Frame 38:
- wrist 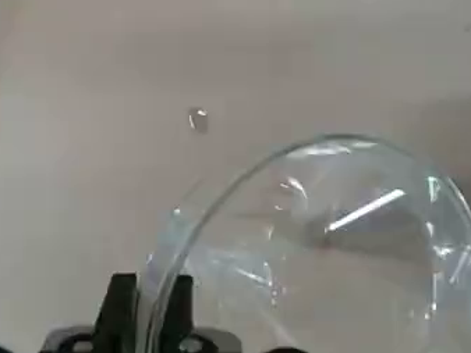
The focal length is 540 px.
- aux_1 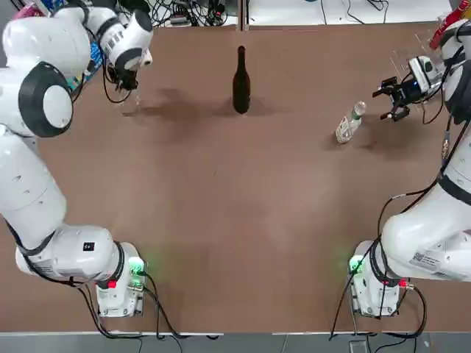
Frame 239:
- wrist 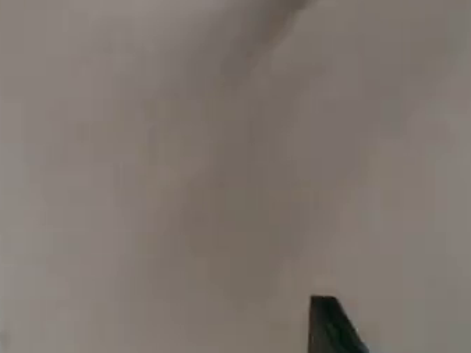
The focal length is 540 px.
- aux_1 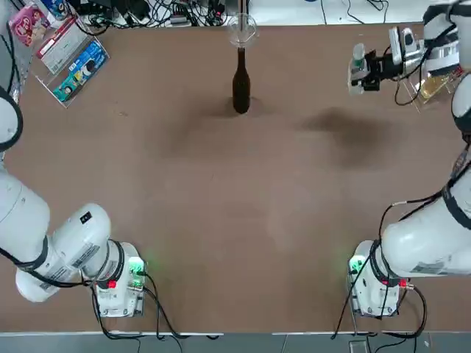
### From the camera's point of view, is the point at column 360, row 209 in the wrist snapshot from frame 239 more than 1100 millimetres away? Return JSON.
{"answer": false}

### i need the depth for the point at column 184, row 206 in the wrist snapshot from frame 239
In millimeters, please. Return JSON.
{"answer_mm": 570}

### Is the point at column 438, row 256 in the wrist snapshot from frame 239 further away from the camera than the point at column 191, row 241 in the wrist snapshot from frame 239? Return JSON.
{"answer": true}

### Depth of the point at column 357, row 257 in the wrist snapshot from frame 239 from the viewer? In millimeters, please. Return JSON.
{"answer_mm": 641}

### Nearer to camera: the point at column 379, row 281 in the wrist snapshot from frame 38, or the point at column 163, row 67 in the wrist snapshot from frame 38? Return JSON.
{"answer": "point at column 379, row 281 in the wrist snapshot from frame 38"}

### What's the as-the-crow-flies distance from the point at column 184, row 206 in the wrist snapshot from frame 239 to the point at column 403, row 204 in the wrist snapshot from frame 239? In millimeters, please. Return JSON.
{"answer_mm": 260}

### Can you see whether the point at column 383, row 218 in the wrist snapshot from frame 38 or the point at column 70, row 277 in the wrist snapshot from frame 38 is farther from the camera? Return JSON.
{"answer": "point at column 70, row 277 in the wrist snapshot from frame 38"}

